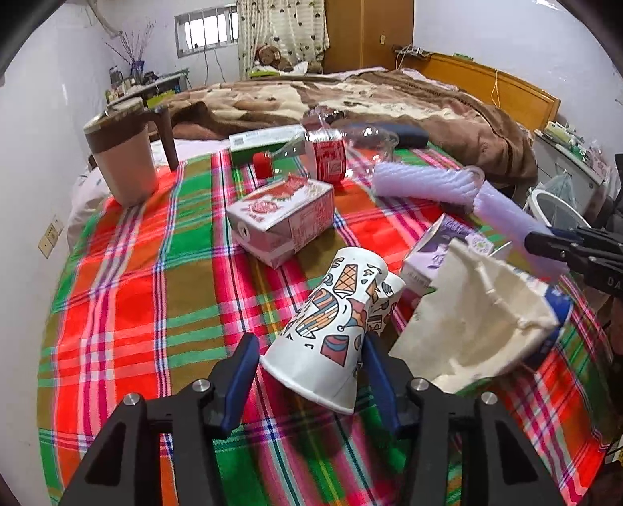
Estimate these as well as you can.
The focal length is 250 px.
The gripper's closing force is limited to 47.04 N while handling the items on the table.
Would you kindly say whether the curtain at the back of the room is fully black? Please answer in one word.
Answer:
No
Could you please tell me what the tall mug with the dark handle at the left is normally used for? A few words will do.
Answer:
Holding drinks
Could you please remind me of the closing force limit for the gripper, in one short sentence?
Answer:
The gripper's closing force limit is 47.04 N.
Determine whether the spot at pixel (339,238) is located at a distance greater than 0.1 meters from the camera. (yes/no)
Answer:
yes
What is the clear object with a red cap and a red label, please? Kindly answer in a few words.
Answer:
A plastic bottle
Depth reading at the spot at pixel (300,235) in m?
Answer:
0.176 meters
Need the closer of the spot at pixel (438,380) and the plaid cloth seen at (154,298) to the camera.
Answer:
the spot at pixel (438,380)
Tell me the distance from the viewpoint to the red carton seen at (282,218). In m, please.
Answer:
0.159 meters
